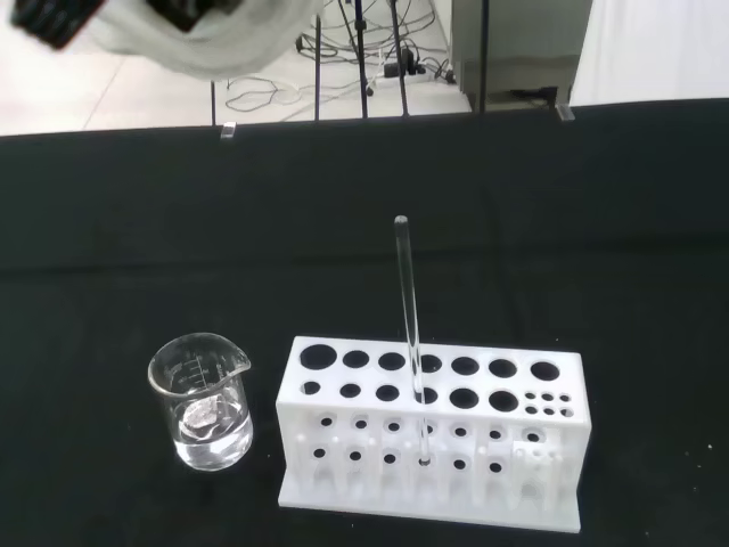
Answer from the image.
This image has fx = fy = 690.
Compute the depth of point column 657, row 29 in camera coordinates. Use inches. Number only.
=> 59.1
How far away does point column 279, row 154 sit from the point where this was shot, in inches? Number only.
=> 38.1
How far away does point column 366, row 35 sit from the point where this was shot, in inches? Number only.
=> 118.2
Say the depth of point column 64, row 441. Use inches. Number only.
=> 23.9
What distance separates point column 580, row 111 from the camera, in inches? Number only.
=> 40.5
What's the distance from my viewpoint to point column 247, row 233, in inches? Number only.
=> 32.7
